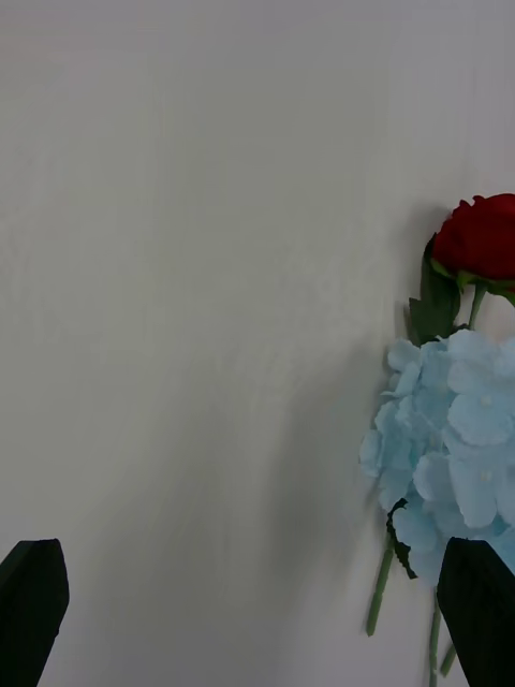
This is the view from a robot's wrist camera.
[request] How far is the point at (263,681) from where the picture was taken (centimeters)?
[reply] Roughly 26.9 cm.
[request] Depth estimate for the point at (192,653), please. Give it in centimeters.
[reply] Roughly 24.6 cm.
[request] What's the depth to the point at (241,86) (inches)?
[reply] Roughly 10.2 in.
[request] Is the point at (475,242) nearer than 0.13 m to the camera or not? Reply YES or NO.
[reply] NO.
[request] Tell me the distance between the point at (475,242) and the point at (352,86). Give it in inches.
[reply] Roughly 5.7 in.
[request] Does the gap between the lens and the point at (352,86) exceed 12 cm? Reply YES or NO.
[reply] YES.
